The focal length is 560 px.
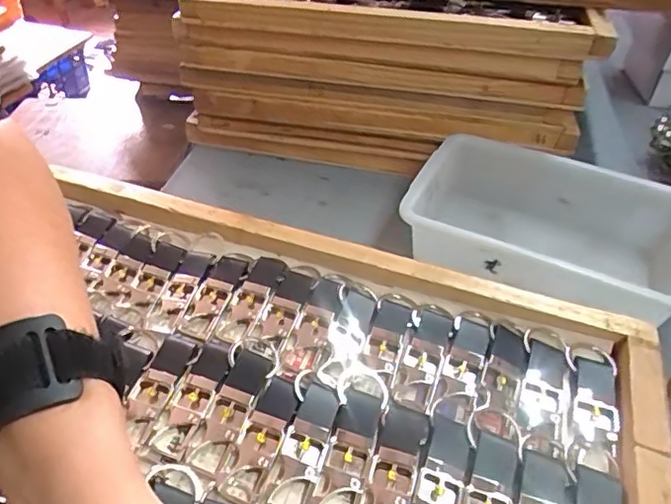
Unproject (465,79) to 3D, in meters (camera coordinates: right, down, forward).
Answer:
(0.125, -0.168, 0.558)

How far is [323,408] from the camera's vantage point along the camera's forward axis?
12.67 inches

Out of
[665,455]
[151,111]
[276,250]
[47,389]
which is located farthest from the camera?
[151,111]

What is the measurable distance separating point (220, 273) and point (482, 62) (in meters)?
0.33

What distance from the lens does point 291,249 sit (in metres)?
0.42

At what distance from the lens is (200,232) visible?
43.2 cm

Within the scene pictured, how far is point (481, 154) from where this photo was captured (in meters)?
0.58

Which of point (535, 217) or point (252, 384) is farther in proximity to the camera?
point (535, 217)

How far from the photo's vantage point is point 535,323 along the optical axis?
0.38 meters

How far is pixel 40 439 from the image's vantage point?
6.90 inches

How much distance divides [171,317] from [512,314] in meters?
0.23

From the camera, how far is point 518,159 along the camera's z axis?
1.878ft

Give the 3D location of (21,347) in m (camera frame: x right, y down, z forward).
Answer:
(-0.111, 0.034, 0.185)

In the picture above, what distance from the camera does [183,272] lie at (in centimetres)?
40.4

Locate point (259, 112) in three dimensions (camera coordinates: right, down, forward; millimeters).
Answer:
(-86, -156, 616)

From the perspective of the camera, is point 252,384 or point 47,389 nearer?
point 47,389

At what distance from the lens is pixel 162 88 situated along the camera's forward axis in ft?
4.62

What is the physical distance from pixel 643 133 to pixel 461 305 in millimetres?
463

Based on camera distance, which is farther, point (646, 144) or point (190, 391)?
point (646, 144)

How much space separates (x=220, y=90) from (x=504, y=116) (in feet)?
0.98

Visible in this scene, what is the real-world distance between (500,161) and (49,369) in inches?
19.31

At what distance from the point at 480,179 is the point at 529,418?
12.31 inches

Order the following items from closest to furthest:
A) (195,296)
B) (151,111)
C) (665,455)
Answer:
1. (665,455)
2. (195,296)
3. (151,111)
